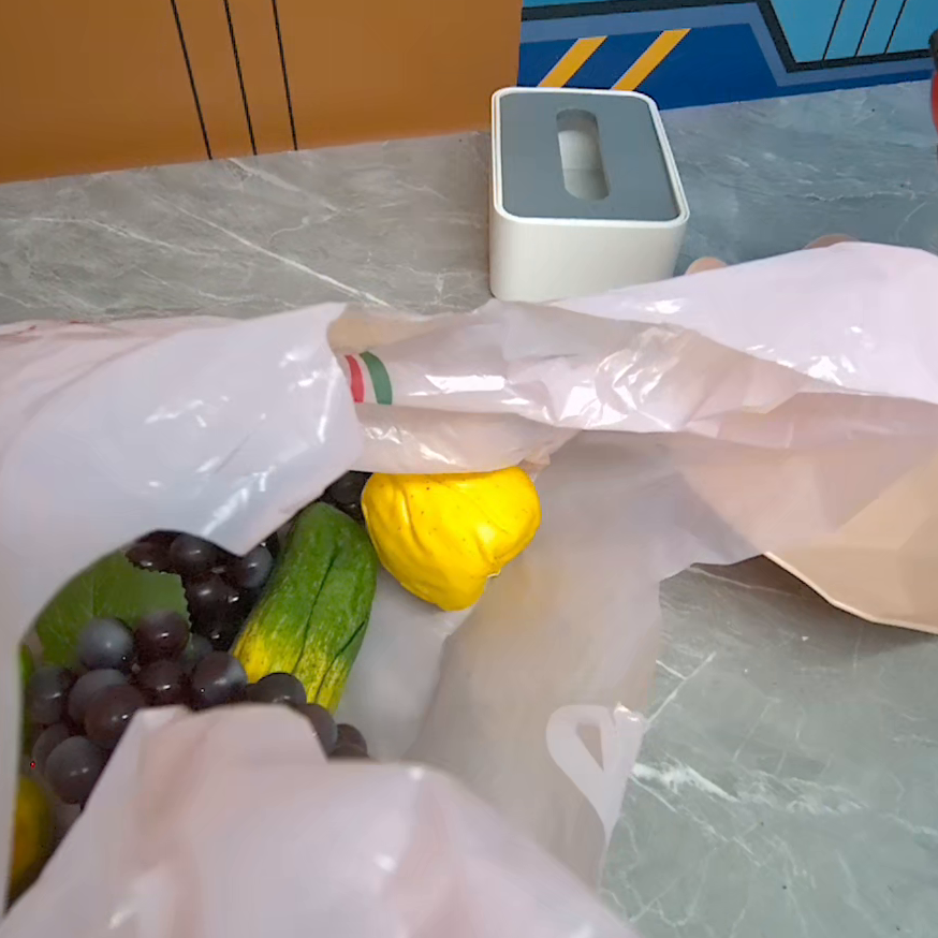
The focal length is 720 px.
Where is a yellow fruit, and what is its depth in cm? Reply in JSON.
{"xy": [448, 527], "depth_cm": 28.4}
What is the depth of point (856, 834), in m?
0.293
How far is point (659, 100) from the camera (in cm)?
70.0
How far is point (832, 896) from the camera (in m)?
0.279
